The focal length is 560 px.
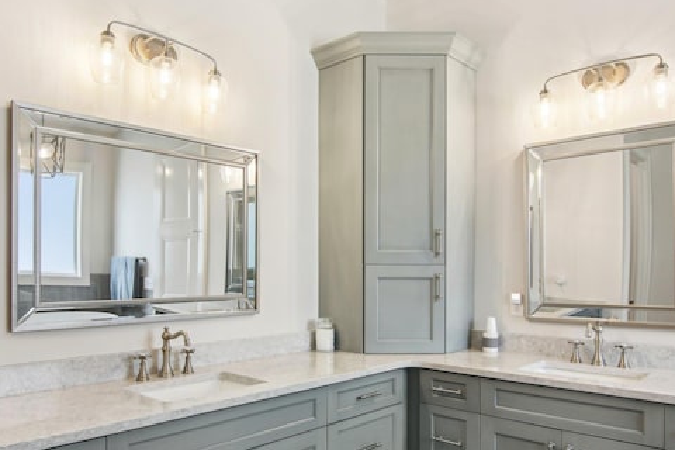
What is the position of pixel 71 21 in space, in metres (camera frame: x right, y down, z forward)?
(-1.02, -0.78, 2.12)

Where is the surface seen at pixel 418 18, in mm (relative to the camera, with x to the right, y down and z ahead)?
(491, -1259, 3489)

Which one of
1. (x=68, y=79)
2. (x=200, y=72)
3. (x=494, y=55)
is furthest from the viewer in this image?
(x=494, y=55)

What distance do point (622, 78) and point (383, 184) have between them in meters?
1.22

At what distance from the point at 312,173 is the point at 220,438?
164 centimetres

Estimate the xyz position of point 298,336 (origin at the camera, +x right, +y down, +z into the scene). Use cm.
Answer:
(-21, 59, 291)

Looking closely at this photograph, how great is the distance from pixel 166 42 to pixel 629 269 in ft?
7.60

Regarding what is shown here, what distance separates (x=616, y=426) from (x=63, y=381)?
2.09m

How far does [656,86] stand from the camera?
2583 mm

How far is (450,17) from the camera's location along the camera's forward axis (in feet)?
11.0

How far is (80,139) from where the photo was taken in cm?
209

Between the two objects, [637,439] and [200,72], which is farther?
[200,72]

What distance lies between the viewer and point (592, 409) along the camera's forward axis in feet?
7.24

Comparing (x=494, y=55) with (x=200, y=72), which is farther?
(x=494, y=55)

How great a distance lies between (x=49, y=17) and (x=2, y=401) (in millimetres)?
1389

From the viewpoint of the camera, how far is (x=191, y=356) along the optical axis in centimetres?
236

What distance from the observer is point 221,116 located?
265 cm

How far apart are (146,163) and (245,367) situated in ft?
3.23

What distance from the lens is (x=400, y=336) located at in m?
2.90

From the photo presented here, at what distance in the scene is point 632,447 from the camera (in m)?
2.11

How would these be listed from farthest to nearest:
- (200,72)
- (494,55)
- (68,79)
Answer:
(494,55), (200,72), (68,79)

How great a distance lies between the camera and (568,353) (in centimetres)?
277
